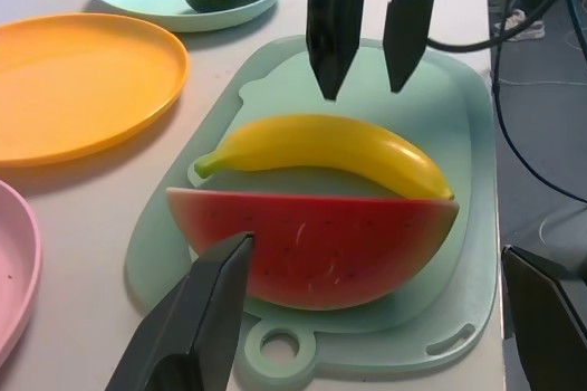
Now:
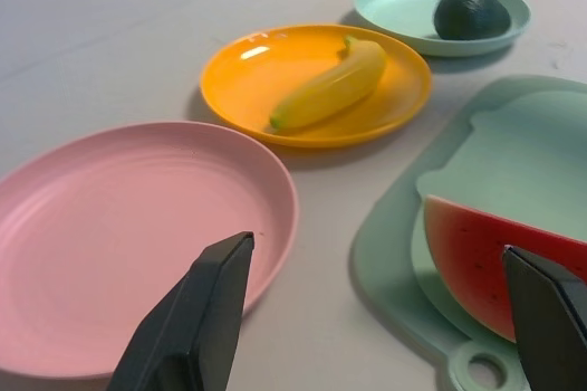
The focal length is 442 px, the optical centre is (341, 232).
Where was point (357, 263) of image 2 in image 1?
[135, 275]
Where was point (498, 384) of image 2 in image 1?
[294, 354]
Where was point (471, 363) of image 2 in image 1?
[266, 342]
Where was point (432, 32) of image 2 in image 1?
[186, 8]
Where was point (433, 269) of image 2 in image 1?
hidden
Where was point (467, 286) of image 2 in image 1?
hidden
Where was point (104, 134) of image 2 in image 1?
out of view
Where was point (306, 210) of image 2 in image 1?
[66, 233]
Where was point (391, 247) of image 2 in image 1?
[170, 247]
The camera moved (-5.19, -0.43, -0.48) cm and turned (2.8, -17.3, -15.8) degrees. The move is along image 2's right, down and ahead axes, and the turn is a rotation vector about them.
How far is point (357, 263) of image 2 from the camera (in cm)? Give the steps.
Match in image 1: (135, 275)
Lens distortion: small
Without the rotation = (135, 275) rotated by (-2.8, 17.3, 15.8) degrees = (273, 256)
Parallax in x = 273 - 357 = -84 px
Pixels from centre = 273 - 341 = -68 px
Depth = (focal length * move right - pixels from centre * move ahead) / parallax = (442 * (-5.19) - (-68) * (-0.48)) / (-84) = (-2293.98 - 32.64) / (-84) = -2326.62 / (-84) = 27.7 cm
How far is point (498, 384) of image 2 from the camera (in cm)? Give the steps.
Match in image 1: (294, 354)
Lens distortion: small
Without the rotation = (294, 354) rotated by (-2.8, 17.3, 15.8) degrees = (392, 379)
Parallax in x = 392 - 498 = -106 px
Pixels from centre = 392 - 341 = 51 px
Depth = (focal length * move right - pixels from centre * move ahead) / parallax = (442 * (-5.19) - 51 * (-0.48)) / (-106) = (-2293.98 - (-24.48)) / (-106) = -2269.5 / (-106) = 21.4 cm
